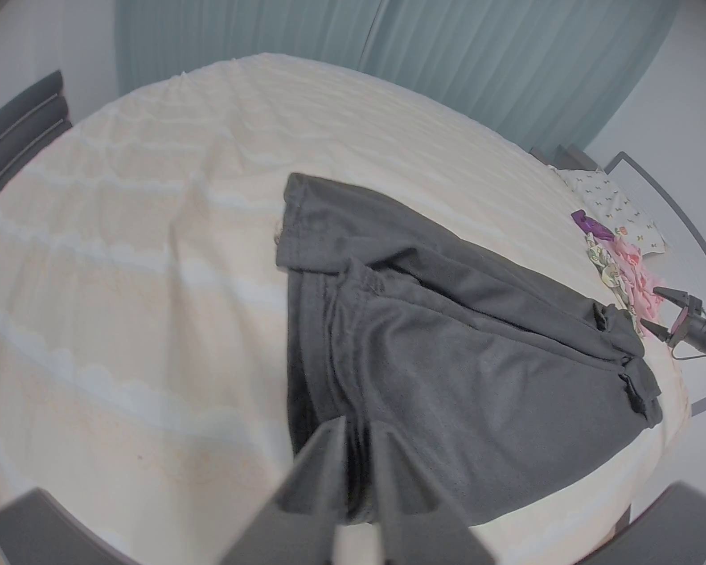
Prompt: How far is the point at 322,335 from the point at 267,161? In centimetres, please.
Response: about 18.8cm

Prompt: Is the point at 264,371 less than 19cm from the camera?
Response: yes

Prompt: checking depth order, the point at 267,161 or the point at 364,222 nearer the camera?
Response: the point at 364,222

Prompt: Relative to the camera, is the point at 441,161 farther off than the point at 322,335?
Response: yes

